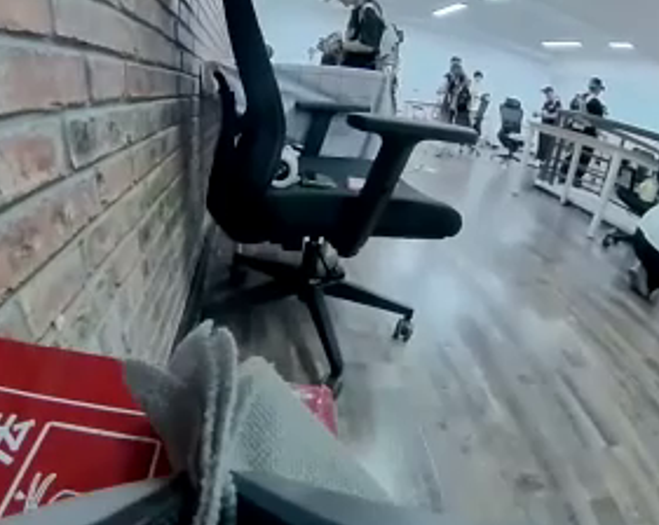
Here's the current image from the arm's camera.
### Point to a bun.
I can't see the bun here.

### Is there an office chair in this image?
yes

